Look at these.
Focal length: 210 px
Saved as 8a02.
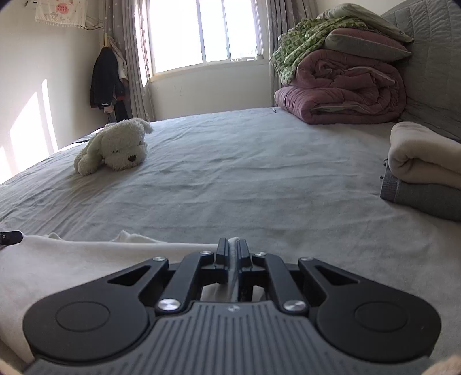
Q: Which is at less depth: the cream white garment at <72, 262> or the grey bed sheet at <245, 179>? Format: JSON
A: {"result": "cream white garment"}
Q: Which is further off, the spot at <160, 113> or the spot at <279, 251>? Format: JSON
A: {"result": "spot at <160, 113>"}
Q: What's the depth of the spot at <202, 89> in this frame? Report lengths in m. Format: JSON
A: {"result_m": 2.200}
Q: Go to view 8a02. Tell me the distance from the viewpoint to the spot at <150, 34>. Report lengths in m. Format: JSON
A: {"result_m": 2.006}
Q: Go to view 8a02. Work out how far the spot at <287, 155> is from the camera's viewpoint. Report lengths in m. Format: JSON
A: {"result_m": 0.420}
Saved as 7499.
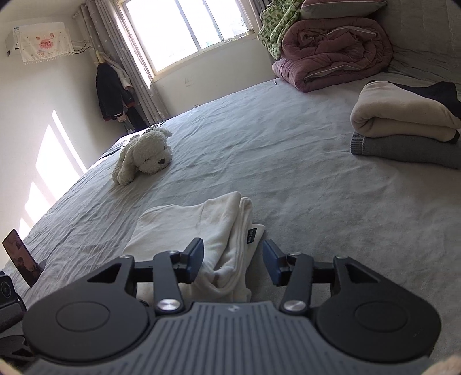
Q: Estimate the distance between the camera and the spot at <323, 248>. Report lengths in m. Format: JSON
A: {"result_m": 0.199}
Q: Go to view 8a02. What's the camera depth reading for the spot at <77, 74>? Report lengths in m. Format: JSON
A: {"result_m": 1.649}
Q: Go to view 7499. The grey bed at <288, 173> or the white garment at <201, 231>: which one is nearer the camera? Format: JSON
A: {"result": "white garment"}
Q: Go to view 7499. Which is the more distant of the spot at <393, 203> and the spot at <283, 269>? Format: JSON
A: {"result": "spot at <393, 203>"}
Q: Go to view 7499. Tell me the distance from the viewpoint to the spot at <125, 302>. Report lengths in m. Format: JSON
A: {"result_m": 0.053}
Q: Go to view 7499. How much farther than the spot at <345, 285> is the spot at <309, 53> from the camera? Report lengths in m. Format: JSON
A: {"result_m": 0.624}
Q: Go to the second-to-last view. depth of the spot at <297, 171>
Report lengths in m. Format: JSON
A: {"result_m": 0.345}
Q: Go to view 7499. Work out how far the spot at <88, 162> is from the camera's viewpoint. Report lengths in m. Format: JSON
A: {"result_m": 1.931}
